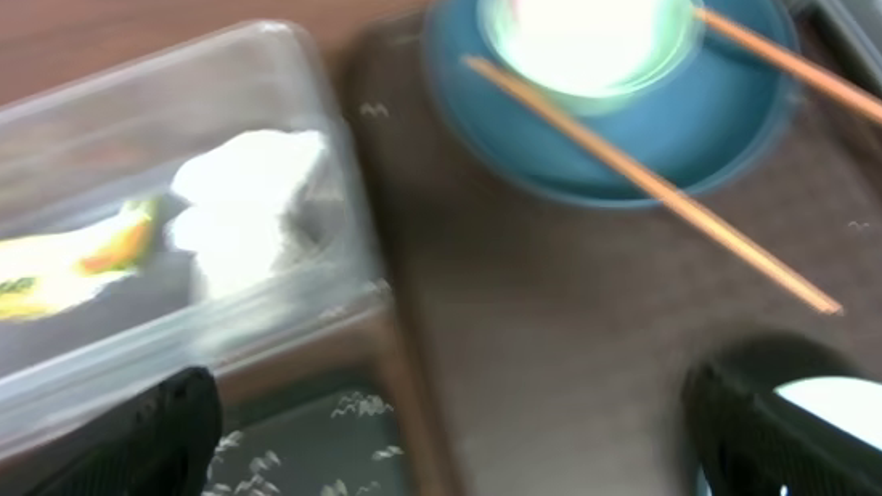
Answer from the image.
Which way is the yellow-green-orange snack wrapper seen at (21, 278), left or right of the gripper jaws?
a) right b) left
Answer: b
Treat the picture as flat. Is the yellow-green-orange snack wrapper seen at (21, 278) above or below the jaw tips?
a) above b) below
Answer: a
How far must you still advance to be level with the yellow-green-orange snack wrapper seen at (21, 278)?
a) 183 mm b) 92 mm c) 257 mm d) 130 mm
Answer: a
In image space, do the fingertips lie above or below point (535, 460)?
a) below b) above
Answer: b
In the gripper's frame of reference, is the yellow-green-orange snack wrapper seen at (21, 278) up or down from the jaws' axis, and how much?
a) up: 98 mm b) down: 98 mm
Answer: b
